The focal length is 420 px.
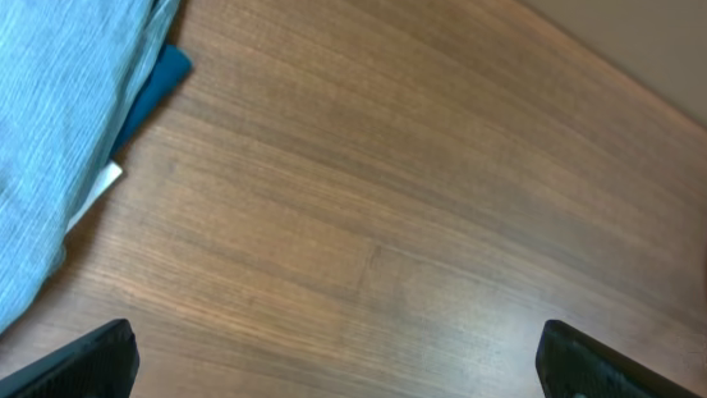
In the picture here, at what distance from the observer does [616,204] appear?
438mm

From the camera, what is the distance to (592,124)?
1.432ft

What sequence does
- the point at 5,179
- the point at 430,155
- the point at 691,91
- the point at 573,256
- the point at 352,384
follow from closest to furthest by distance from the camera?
the point at 5,179, the point at 352,384, the point at 430,155, the point at 573,256, the point at 691,91

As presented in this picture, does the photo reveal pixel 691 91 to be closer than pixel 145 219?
No

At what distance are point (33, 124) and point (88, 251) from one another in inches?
3.32

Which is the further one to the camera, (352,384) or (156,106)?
(352,384)

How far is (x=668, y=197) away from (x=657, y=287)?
3.97 inches

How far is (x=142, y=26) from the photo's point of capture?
0.260m

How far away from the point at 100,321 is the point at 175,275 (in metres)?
0.053

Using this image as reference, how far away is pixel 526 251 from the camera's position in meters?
0.390

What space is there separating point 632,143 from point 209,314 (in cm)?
45.9

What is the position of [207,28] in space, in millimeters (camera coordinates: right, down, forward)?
(-109, -128, 306)

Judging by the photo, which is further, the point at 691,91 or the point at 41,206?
the point at 691,91

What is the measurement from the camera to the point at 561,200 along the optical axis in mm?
412

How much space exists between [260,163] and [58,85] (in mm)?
134

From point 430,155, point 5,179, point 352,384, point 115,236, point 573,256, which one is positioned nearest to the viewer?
point 5,179

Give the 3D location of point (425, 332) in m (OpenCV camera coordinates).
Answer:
(0.059, 0.110, 0.345)

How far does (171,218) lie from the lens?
0.284 metres

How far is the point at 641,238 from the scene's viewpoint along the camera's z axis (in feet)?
1.464

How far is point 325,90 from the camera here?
0.334 m

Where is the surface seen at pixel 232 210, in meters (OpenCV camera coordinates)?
(-0.088, 0.008, 0.300)

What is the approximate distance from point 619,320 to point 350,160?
32.2cm

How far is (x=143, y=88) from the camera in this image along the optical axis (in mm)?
269
